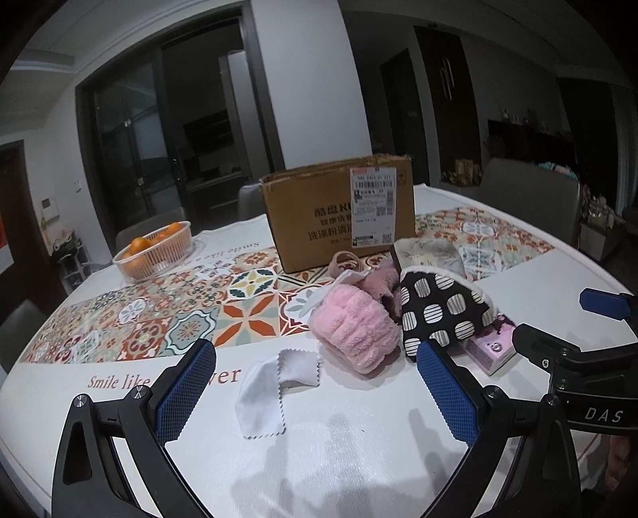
(1) In terms of distance to the camera, which is greater: the fluffy pink slipper at (355, 329) or the open cardboard box at (343, 211)?
(1) the open cardboard box (2) the fluffy pink slipper
Solution: 1
(2) In terms of distance to the camera, which is greater: the grey slipper at (433, 255) or the pink tissue pack at (493, 349)?
(1) the pink tissue pack (2) the grey slipper
Solution: 2
(3) In terms of distance to the camera, which is greater: the spot at pixel (199, 124) or the patterned table runner at (160, 315)?
(1) the spot at pixel (199, 124) (2) the patterned table runner at (160, 315)
Solution: 1
(4) In terms of distance to the camera, which is greater: the white zigzag-edged cloth at (275, 389) or the spot at pixel (237, 69)?
(1) the spot at pixel (237, 69) (2) the white zigzag-edged cloth at (275, 389)
Solution: 1
(5) In terms of distance to the camera, which is greater: the spot at pixel (435, 107) or the spot at pixel (294, 67)?
(1) the spot at pixel (435, 107) (2) the spot at pixel (294, 67)
Solution: 1
(6) In terms of distance to the camera, which is greater: the spot at pixel (258, 132) or the spot at pixel (210, 294)?
(1) the spot at pixel (210, 294) (2) the spot at pixel (258, 132)
Solution: 2
(7) How far is the pink tissue pack at (493, 349) from the open cardboard box at (343, 211)?
(1) 56.4 cm (2) 6.3 cm (3) 13.1 cm (4) 27.2 cm
Solution: 4
(8) How far back from the lens is the spot at pixel (158, 142)?
(1) 132.6 cm (2) 70.4 cm
Solution: 1
